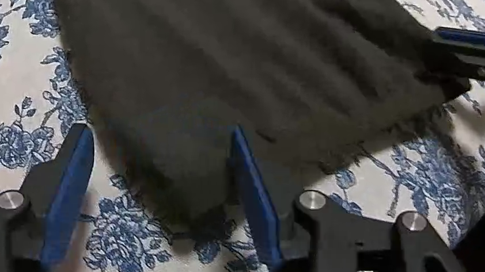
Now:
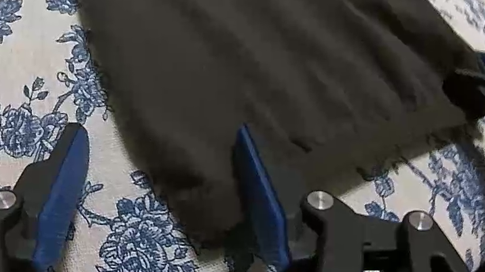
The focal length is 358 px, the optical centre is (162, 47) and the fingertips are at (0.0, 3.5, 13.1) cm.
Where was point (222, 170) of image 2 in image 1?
[197, 170]
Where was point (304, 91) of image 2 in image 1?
[266, 90]
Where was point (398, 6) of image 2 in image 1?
[362, 5]
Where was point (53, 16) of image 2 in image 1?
[37, 40]
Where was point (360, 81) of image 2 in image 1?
[319, 82]
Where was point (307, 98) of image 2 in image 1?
[269, 96]
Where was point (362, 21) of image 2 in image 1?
[323, 22]
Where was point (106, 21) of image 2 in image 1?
[85, 41]
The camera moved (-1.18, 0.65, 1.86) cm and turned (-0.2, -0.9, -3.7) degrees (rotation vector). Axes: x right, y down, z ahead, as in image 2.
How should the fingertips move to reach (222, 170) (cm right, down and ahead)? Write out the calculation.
Match in image 1: (197, 170)
Lens distortion: too large to triangulate
Estimated depth ≈ 11.6 cm
Right of the camera ≈ 2.0 cm
Down from the camera ≈ 4.2 cm
From the fingertips = (right, down, depth) - fingertips = (2.0, 4.2, 11.6) - (0.0, 3.5, 13.1) = (2.0, 0.7, -1.5) cm
Between the fingers? maybe
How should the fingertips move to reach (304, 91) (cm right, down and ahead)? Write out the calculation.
Match in image 1: (266, 90)
Lens distortion: too large to triangulate
Estimated depth ≈ 14.6 cm
Right of the camera ≈ 6.2 cm
Down from the camera ≈ 1.9 cm
From the fingertips = (right, down, depth) - fingertips = (6.2, 1.9, 14.6) - (0.0, 3.5, 13.1) = (6.2, -1.6, 1.5) cm
Between the fingers? no
